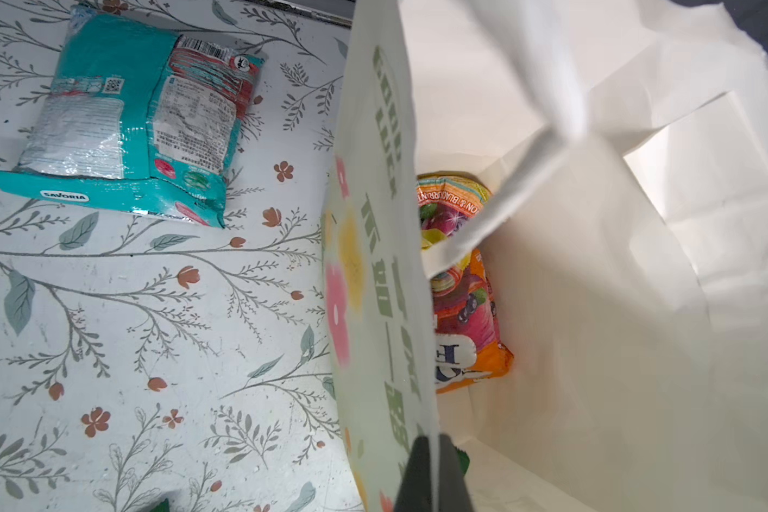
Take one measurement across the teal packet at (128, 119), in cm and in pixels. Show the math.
Actual span ≈ 13.1 cm
Edges: (107, 208), (150, 27)
Span in pixels = √((150 − 107)² + (208 − 27)²) = 186 px
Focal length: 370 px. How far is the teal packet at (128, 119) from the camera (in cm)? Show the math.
Distance from the camera = focal length × actual span ÷ span in pixels = 370 × 13.1 ÷ 186 = 26.1 cm
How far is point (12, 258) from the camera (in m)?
0.250
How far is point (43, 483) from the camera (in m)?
0.238
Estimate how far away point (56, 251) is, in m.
0.258
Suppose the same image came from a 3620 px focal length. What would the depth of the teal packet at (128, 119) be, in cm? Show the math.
Distance from the camera = focal length × actual span ÷ span in pixels = 3620 × 13.1 ÷ 186 = 255.0 cm
